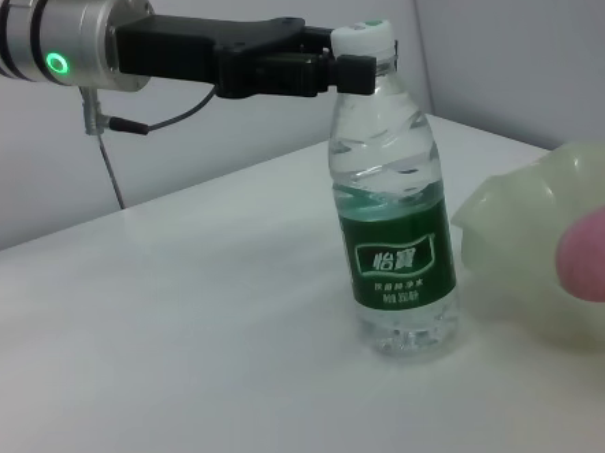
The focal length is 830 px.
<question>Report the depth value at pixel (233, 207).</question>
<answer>~77.6 centimeters</answer>
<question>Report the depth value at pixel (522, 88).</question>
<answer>~75.7 centimeters</answer>
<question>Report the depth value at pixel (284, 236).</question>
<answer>~68.6 centimeters</answer>
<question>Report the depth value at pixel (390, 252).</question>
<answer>~42.9 centimeters</answer>
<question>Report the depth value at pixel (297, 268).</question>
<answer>~62.1 centimeters</answer>
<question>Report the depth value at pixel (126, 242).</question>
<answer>~74.9 centimeters</answer>
